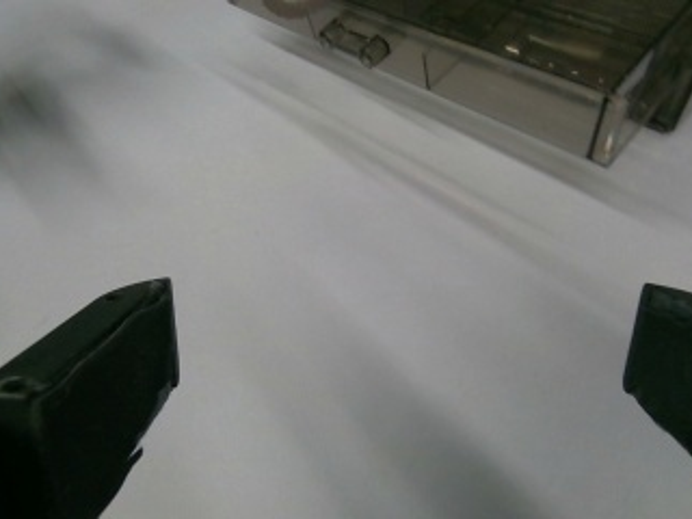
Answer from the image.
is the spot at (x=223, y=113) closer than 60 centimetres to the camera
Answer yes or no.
Yes
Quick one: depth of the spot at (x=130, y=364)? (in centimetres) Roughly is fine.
7 centimetres
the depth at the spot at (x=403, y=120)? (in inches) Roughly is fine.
9 inches
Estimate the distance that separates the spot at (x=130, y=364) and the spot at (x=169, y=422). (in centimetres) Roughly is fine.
12 centimetres
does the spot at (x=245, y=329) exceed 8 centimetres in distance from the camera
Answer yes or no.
Yes
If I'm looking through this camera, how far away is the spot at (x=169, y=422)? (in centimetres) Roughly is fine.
18 centimetres
